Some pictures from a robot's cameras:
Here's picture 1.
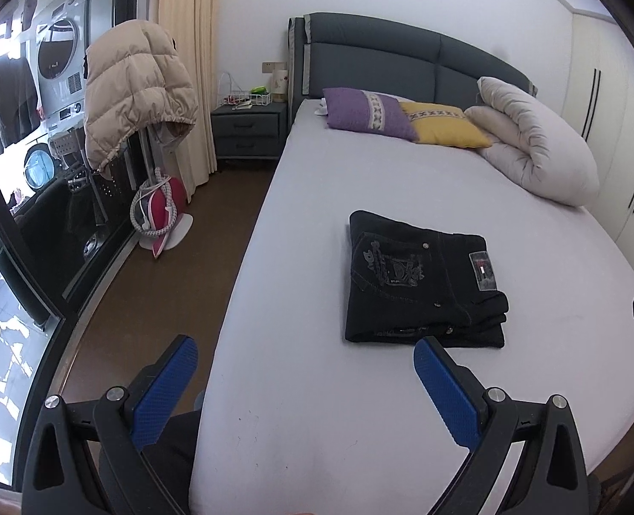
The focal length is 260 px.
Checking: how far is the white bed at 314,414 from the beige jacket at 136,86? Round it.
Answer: 1.08m.
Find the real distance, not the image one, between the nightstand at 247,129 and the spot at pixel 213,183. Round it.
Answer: 0.43m.
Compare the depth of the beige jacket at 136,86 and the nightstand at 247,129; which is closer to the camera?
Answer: The beige jacket.
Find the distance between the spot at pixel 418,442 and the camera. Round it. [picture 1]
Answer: 0.17m.
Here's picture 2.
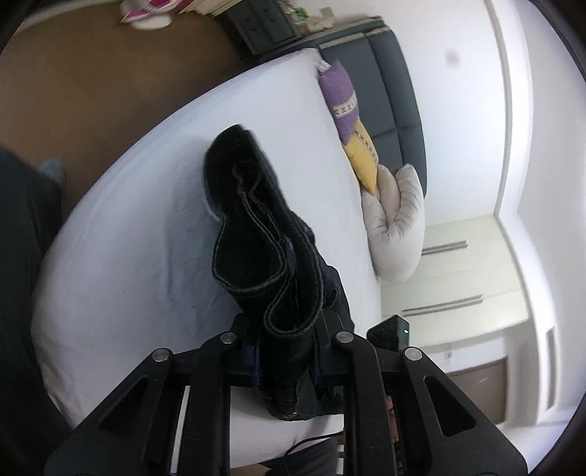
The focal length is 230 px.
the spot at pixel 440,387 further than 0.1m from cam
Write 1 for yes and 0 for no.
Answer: 0
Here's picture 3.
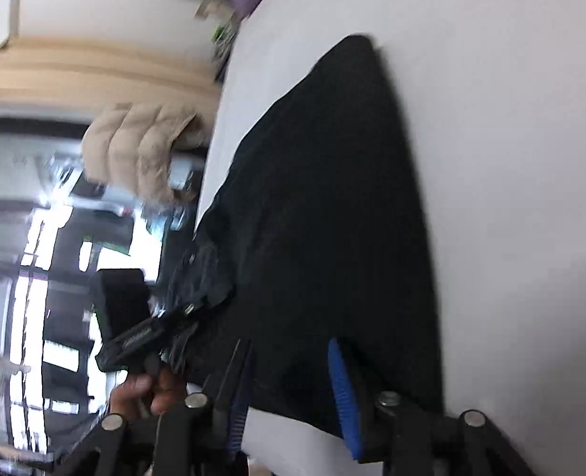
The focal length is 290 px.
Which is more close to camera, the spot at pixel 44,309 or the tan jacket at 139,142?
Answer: The tan jacket at 139,142.
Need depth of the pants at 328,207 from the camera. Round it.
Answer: 0.15m.
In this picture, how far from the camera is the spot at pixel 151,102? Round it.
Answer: 1.45m.
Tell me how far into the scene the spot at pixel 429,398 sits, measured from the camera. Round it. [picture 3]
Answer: 0.09m.
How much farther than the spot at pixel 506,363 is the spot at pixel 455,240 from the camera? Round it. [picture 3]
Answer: 0.03m.
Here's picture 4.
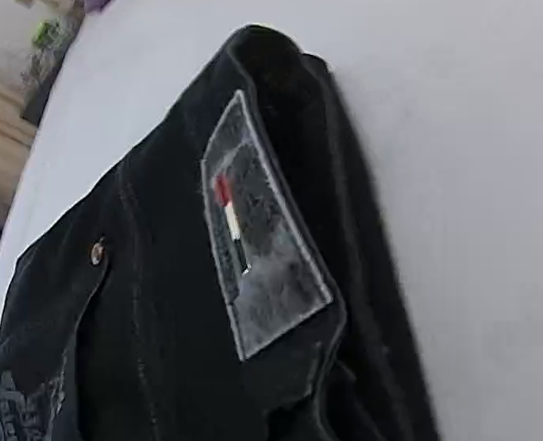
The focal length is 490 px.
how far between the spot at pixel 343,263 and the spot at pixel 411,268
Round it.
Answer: 0.02m.
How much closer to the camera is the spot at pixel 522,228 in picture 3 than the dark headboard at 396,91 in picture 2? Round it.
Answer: 1.34m.
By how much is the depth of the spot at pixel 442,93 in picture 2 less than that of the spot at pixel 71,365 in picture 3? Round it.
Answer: 0.43m.
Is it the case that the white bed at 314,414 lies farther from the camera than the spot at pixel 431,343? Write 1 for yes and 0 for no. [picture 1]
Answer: 1
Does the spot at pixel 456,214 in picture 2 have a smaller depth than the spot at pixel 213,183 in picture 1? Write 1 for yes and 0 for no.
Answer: 0
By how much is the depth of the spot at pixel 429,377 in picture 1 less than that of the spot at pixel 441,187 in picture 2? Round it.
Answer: 2.00m.
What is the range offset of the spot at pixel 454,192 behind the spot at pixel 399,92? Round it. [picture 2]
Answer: 0.67m.
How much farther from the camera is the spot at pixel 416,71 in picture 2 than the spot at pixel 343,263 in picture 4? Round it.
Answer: 1.15m.
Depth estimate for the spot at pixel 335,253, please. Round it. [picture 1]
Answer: 0.36m.
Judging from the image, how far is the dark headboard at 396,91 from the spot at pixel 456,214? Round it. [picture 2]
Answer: 1.79m.
